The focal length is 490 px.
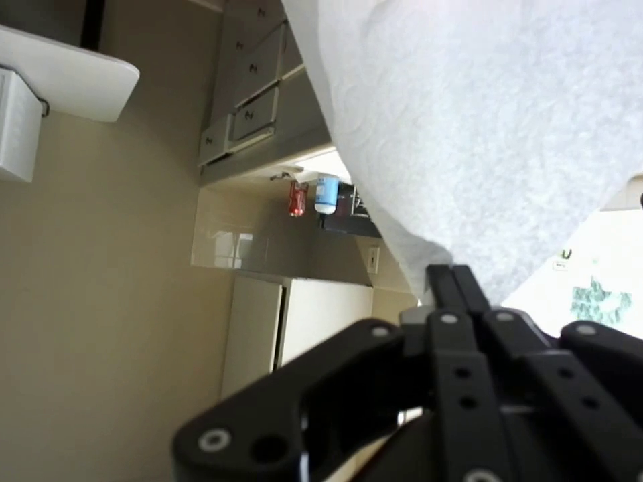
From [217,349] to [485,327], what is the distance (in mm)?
2259

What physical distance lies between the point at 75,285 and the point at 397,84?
6.915 ft

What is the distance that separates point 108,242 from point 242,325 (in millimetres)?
639

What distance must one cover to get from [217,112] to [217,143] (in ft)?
0.731

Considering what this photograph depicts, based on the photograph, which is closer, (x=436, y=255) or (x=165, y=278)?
(x=436, y=255)

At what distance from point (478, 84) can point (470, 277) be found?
6.9cm

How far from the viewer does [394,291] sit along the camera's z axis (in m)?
1.911

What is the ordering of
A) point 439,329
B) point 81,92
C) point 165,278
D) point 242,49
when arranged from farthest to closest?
point 165,278
point 242,49
point 81,92
point 439,329

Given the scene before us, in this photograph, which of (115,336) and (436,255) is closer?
(436,255)

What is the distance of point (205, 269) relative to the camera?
225.9 centimetres

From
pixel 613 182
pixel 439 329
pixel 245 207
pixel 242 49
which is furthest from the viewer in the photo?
pixel 245 207

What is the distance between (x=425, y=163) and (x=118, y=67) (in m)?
1.509

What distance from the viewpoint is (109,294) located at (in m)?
2.070

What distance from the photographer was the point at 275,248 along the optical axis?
2.408 metres

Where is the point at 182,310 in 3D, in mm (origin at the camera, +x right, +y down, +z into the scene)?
(-606, 305, 2207)

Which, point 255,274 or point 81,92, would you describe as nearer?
point 81,92

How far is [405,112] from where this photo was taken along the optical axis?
17.0cm

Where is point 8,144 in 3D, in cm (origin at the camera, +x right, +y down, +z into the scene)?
(-95.9, -29.6, 159.0)

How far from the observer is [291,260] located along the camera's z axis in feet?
8.012

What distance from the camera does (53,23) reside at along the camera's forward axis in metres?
1.951

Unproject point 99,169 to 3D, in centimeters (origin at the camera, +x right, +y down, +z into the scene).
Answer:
(-89.5, -29.2, 206.5)

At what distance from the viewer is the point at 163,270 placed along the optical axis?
2.175 m

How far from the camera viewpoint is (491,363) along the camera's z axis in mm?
113
